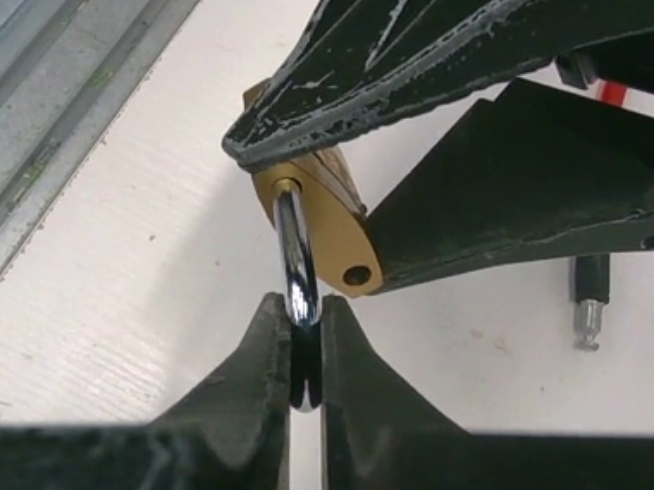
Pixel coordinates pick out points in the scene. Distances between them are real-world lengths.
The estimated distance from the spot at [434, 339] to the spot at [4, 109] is 211 millimeters.
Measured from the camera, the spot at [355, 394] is 91 millimeters away.
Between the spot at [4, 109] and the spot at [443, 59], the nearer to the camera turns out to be the spot at [443, 59].
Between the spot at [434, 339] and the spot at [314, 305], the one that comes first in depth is the spot at [314, 305].
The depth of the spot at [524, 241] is 158 millimeters.
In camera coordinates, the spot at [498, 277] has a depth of 323 millimeters.
